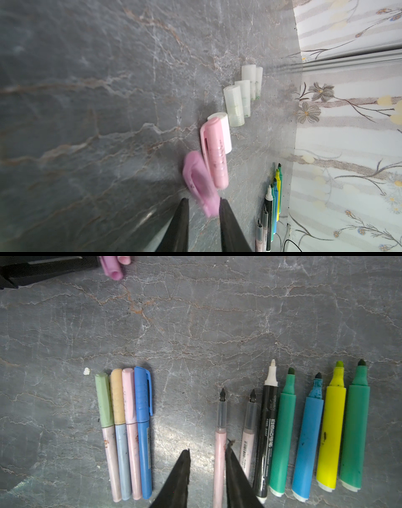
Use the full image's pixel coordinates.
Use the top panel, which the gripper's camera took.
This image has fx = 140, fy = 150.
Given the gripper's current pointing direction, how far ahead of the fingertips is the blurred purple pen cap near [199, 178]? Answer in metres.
0.017 metres
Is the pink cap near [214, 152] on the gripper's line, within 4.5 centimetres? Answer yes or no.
Yes
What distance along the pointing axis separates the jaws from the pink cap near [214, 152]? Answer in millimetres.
28 millimetres
